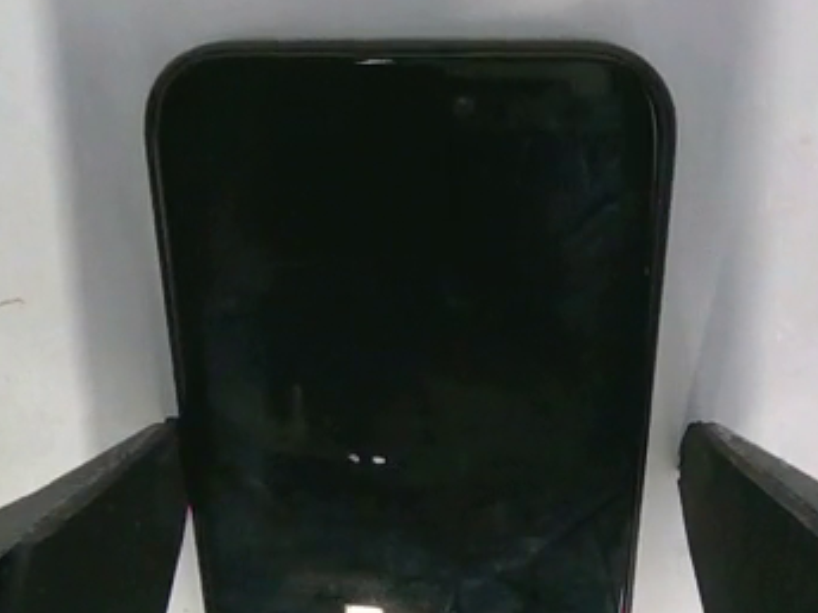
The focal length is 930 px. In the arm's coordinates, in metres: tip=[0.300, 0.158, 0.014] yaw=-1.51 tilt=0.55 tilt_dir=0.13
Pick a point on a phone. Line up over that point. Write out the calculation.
Phone: at (412, 231)
Spot straight below the gripper: (433, 443)
Gap right in the picture ≈ -0.003 m
Gap up in the picture ≈ 0.036 m
Picture right, in the arm's axes = (cos(yaw), sin(yaw)) = (cos(-1.51), sin(-1.51)) = (0.061, -0.998)
Picture up, in the arm's axes = (-sin(yaw), cos(yaw)) = (0.998, 0.061)
Move = gap right · picture right + gap up · picture up = -0.003 · (0.061, -0.998) + 0.036 · (0.998, 0.061) = (0.036, 0.005) m
New position = tip + move = (0.300, 0.158) + (0.036, 0.005) = (0.336, 0.163) m
Distance to move = √(0.036² + 0.005²) = 0.036 m
Already lined up (within 0.02 m)? 0.036 ≥ 0.02, so no
